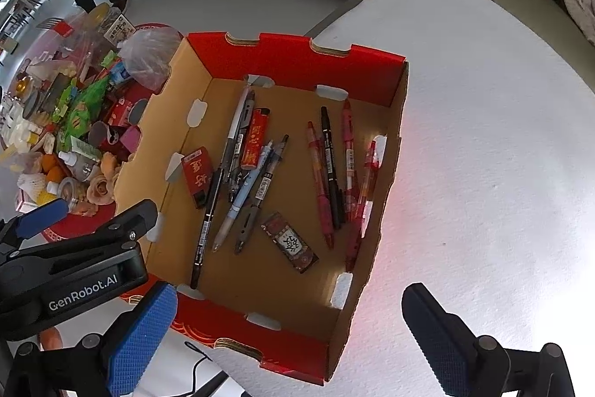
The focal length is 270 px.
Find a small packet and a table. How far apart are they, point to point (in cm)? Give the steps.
Small packet: at (291, 241), depth ≈ 27.6 cm
Table: at (506, 169), depth ≈ 25.7 cm
Offset in the image plane ≈ 28.1 cm
Depth offset = 27.6 − 25.7 = 1.9 cm
Straight-line distance = √(offset in the image plane² + depth offset²) = √(28.1² + 1.9²) = 28.2 cm
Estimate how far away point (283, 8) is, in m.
0.968
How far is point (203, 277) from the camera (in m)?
0.291
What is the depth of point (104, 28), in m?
0.532
